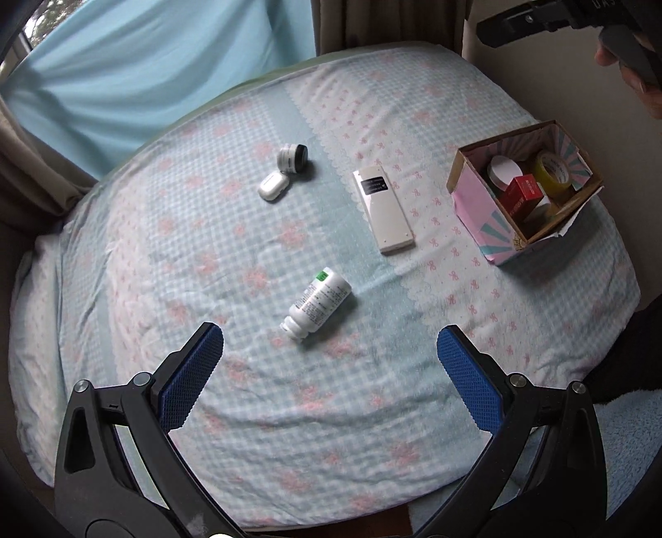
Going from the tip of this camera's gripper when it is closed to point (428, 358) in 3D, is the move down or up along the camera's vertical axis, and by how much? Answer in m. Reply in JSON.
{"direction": "down", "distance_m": 0.113}

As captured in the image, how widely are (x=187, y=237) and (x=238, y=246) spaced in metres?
0.12

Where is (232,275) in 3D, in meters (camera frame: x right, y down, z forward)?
(-0.166, 0.038, 0.403)

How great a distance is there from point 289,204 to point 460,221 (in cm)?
29.6

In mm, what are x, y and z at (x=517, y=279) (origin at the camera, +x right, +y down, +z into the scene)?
(302, 44, 333)

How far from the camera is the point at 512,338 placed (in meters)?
0.30

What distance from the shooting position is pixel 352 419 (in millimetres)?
296

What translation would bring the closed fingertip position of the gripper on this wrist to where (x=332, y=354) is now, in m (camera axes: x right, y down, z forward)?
(0.001, 0.108, 0.208)

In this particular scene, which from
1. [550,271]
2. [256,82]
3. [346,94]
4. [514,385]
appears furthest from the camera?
[256,82]

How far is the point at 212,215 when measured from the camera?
450 millimetres

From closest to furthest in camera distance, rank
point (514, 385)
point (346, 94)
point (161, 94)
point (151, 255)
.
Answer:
point (514, 385) < point (151, 255) < point (346, 94) < point (161, 94)

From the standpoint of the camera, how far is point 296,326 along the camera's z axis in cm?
32.6

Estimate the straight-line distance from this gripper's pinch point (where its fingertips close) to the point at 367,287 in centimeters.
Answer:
24.6

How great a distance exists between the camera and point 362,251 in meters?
0.39

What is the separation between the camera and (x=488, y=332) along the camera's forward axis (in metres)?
0.31

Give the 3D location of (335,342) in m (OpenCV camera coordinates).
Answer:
(0.005, 0.127, 0.344)

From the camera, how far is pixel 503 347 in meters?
0.30

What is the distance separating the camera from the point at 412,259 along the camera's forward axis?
1.235 feet

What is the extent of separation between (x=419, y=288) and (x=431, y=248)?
0.07 metres

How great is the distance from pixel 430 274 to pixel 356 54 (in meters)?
0.68

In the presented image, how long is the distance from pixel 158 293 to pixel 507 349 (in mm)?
611

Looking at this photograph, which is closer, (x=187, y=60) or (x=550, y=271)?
(x=550, y=271)

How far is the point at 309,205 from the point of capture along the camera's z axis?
433 mm

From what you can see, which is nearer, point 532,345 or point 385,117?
point 532,345

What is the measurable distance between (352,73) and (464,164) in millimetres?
449

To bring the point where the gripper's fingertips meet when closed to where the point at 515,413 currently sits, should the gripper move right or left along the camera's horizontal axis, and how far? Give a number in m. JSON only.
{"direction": "right", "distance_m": 0.056}

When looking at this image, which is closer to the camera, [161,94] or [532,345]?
[532,345]
